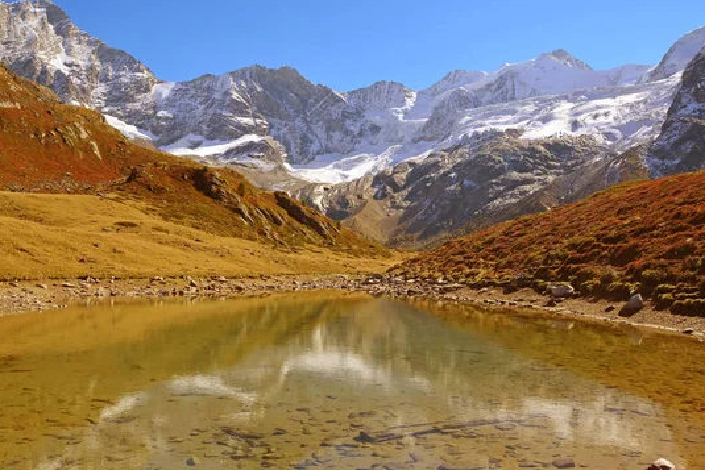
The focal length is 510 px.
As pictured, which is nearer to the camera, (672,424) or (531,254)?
(672,424)

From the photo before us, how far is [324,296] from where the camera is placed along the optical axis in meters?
57.9

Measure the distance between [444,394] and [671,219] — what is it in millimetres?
39006

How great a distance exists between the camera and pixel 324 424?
14172 mm

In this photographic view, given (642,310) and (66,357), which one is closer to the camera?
(66,357)

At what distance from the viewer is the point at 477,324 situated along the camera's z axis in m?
35.3

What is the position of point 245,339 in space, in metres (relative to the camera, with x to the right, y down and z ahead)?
(-6.06, 5.91, 28.42)

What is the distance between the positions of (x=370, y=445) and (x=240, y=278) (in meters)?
57.8

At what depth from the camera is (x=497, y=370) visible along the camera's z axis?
21298 millimetres

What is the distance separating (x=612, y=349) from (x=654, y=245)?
21.4 m

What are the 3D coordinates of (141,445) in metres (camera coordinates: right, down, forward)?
(-5.19, 5.19, 12.25)

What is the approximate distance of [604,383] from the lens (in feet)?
62.4

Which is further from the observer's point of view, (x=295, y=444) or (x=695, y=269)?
(x=695, y=269)

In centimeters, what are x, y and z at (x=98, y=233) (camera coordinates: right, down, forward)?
(-3287, -15, 6426)

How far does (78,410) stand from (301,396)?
6.79 metres

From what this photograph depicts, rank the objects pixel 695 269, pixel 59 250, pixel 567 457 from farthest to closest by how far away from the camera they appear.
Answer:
pixel 59 250
pixel 695 269
pixel 567 457

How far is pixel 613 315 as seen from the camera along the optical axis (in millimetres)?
36850

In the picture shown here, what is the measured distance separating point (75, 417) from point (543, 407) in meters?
14.0

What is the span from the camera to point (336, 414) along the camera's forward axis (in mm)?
15182

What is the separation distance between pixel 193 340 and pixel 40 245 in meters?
34.5

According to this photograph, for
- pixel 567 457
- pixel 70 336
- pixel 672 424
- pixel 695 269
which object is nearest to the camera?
pixel 567 457

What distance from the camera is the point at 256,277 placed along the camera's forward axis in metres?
71.9

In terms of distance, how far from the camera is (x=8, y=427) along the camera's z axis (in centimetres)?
1300
